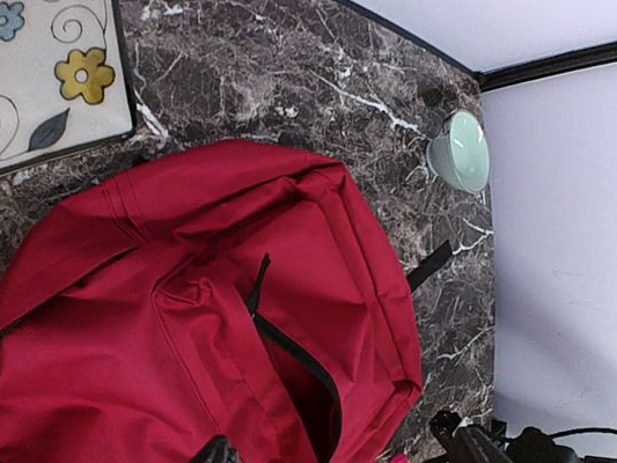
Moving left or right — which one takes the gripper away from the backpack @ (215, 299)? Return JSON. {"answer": "right"}
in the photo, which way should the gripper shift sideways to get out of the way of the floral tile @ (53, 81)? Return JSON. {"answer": "right"}
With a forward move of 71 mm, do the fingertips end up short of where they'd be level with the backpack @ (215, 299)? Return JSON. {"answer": true}
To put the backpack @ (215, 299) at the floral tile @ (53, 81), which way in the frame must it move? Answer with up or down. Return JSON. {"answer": "up"}
